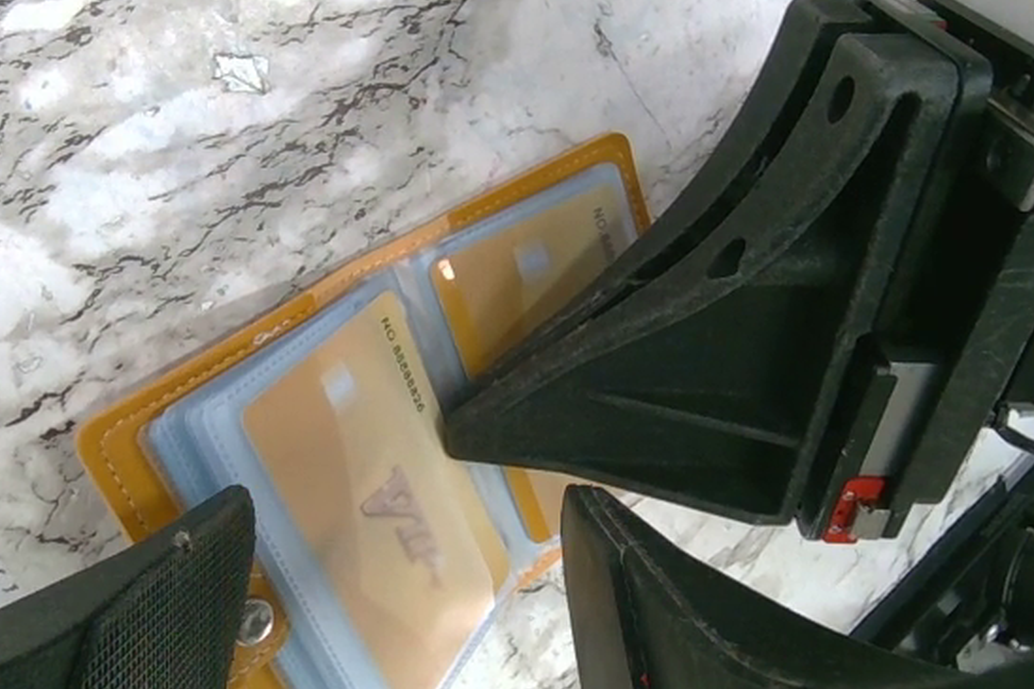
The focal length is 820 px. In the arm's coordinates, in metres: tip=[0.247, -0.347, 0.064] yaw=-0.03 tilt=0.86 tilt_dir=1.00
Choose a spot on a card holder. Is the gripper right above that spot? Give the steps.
Card holder: pixel (165, 448)
Going straight down, the gripper lands at: (337, 466)
Gap right in the image ≈ -0.034 m
Gap up in the image ≈ 0.007 m
Image right, in the arm's axes = (cos(yaw), sin(yaw)) = (cos(-0.03), sin(-0.03)) = (1.000, -0.030)
Image up, in the arm's axes = (-sin(yaw), cos(yaw)) = (0.030, 1.000)
Move = gap right * image right + gap up * image up = -0.034 * (1.000, -0.030) + 0.007 * (0.030, 1.000) = (-0.034, 0.008) m
New position = tip + move = (0.247, -0.347) + (-0.034, 0.008) = (0.213, -0.339) m
Distance to move = sqrt((-0.034)^2 + 0.008^2) = 0.035 m
Lined up (within 0.02 m)? 0.035 >= 0.02, so no
